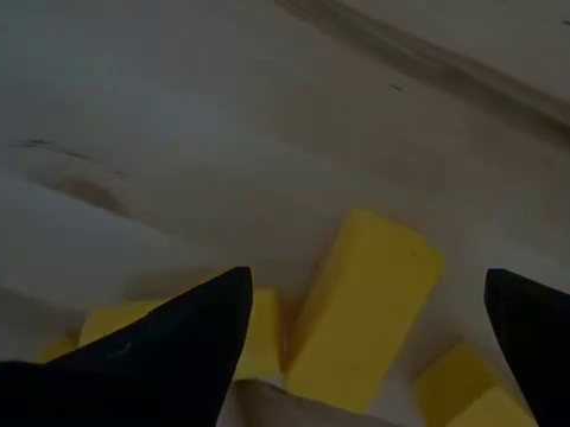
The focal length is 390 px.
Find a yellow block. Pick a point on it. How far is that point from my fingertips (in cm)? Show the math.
Where the fingertips would meet: at (372, 281), depth ≈ 10.9 cm
Yellow block: at (377, 278), depth ≈ 11.4 cm
Ahead = object depth - fingertip depth = 11.4 - 10.9 = 0.5 cm
Right of the fingertips ≈ 0.2 cm
Down from the fingertips ≈ 0.0 cm
Distance = sqrt(ahead^2 + right^2 + down^2) = sqrt(0.5^2 + 0.2^2 + 0.0^2) = 0.5 cm
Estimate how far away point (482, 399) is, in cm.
12.6
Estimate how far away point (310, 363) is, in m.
0.118
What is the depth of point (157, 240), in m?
0.138
